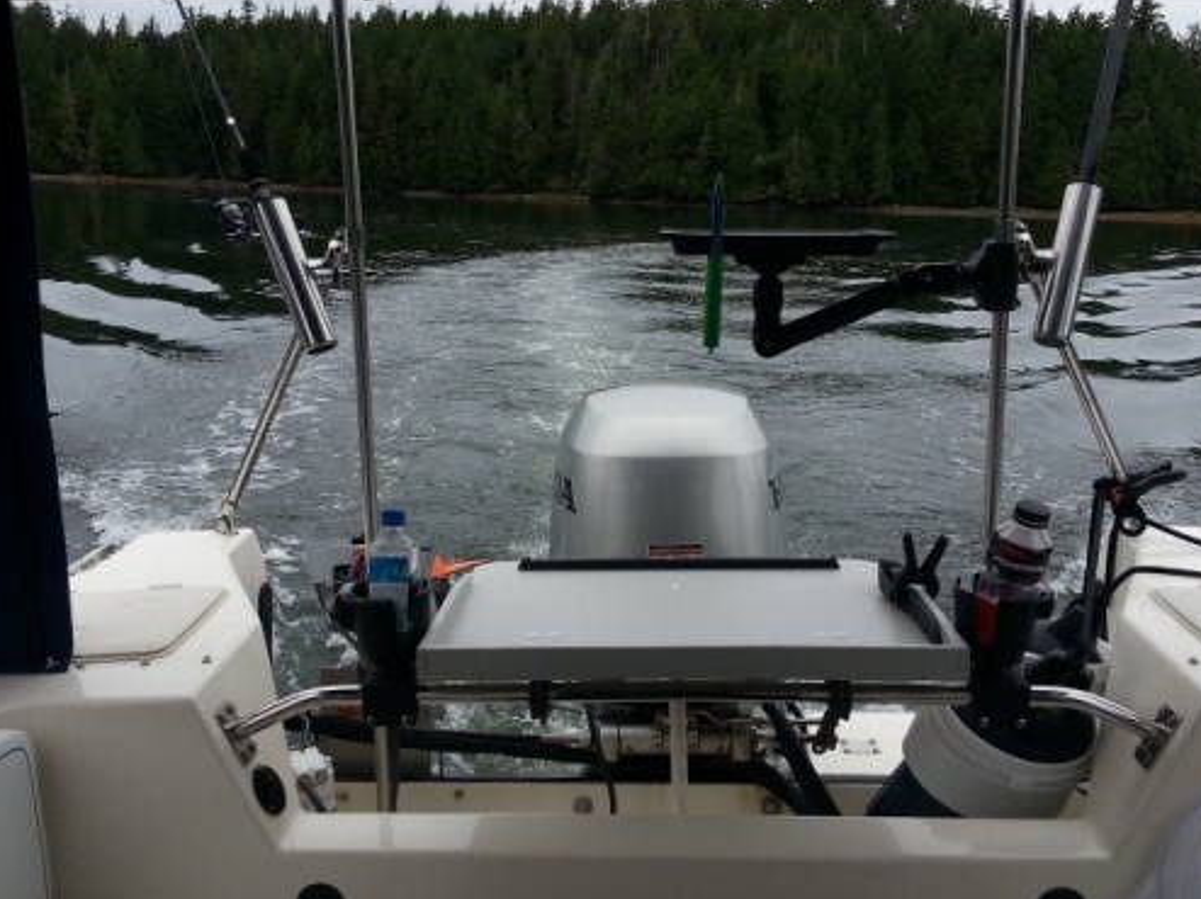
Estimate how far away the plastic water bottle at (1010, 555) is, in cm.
170.3
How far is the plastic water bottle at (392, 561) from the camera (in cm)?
174.3
